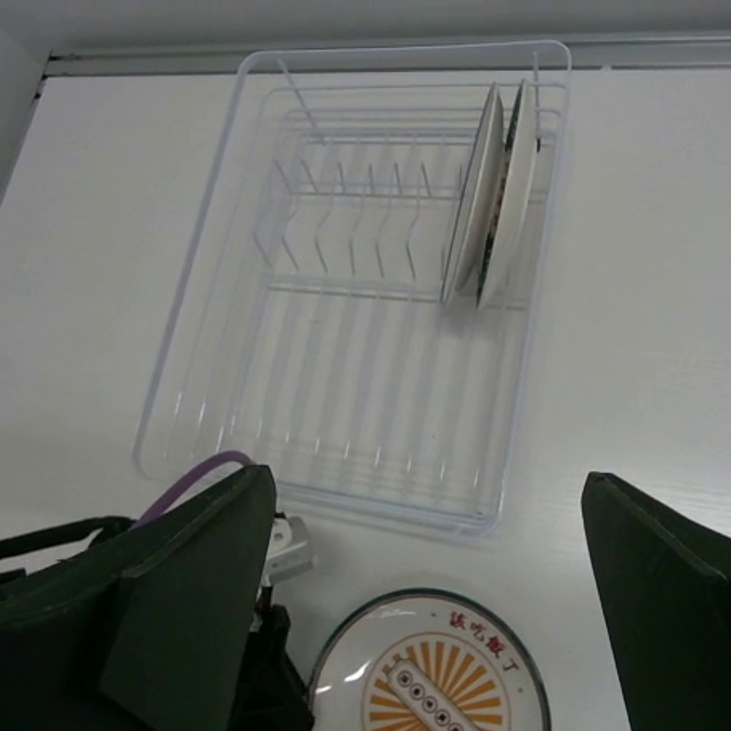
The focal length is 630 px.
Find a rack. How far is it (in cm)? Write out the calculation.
Location: (318, 356)
Edges: (312, 508), (395, 48)
Size in pixels = sqrt((395 - 312)**2 + (508 - 48)**2) = 467 px
Physical size ~ 49.0 cm
Depth = focal length * physical size / size in pixels = 630 * 49.0 / 467 = 66.1 cm
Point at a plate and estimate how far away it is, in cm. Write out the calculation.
Location: (425, 682)
Edges: (311, 678), (539, 678)
Size in pixels = 539 - 311 = 228 px
Physical size ~ 19.3 cm
Depth = focal length * physical size / size in pixels = 630 * 19.3 / 228 = 53.3 cm
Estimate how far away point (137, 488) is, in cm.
63.1
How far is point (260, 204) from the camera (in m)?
0.681
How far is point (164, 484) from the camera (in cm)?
62.4
